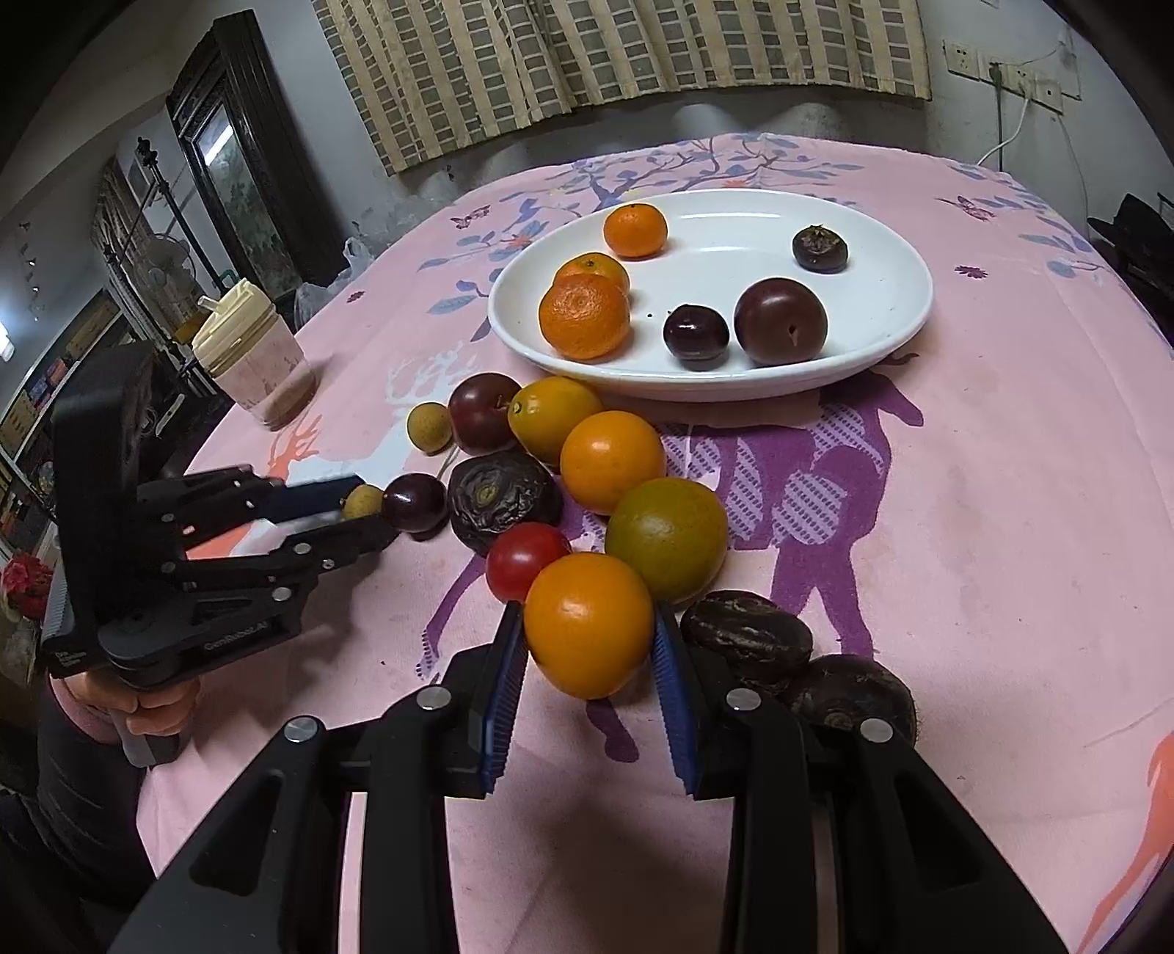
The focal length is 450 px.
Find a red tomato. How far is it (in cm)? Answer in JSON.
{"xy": [519, 555], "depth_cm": 14.2}
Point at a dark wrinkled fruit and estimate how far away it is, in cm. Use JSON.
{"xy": [495, 492], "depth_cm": 17.0}
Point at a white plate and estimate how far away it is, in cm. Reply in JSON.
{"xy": [727, 236], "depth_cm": 27.8}
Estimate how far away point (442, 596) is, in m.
0.170
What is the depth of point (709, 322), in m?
0.178
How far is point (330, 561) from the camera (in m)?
0.163
